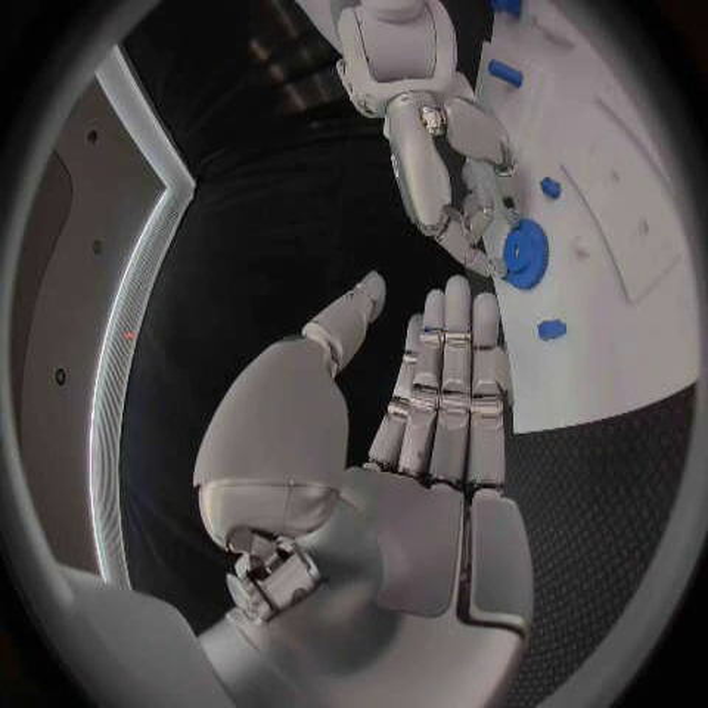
Comparing how far the point at (x=219, y=192) and the point at (x=525, y=238) are from the camera, the farther is the point at (x=219, y=192).
The blue gear seen at (x=525, y=251) lies at roughly 16.6 cm from the camera.
The point at (x=528, y=394) sits 18.5 cm from the camera.
The point at (x=524, y=248) has a depth from the camera of 16.8 cm.
